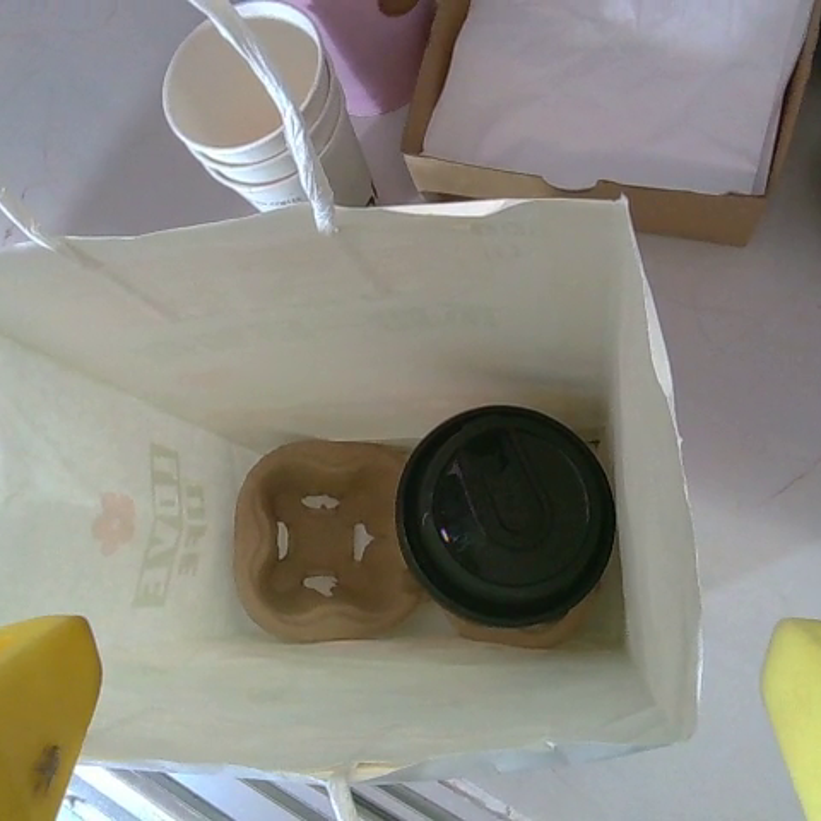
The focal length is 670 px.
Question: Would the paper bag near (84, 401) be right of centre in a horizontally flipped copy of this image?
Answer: yes

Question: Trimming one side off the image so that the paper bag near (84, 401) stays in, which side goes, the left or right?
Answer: right

